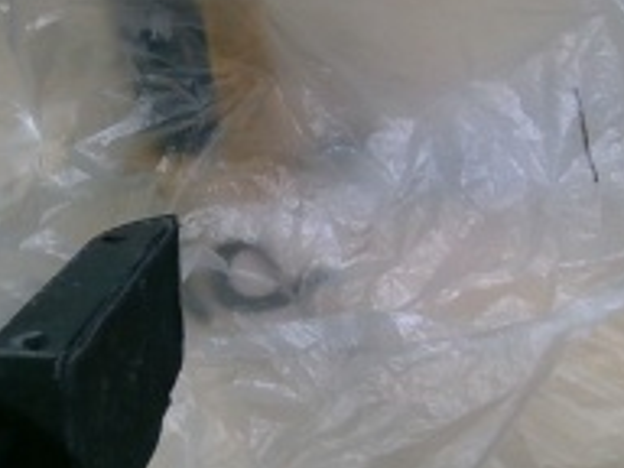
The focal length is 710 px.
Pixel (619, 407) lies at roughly 196 mm from the camera.
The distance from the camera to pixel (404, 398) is 201 mm.
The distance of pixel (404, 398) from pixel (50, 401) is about 146 mm.
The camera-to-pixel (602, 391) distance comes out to 199 mm.
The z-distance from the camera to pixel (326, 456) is 192 mm.
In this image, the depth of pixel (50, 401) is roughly 68 mm.
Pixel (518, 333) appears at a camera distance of 213 mm.
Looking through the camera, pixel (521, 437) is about 195 mm away.
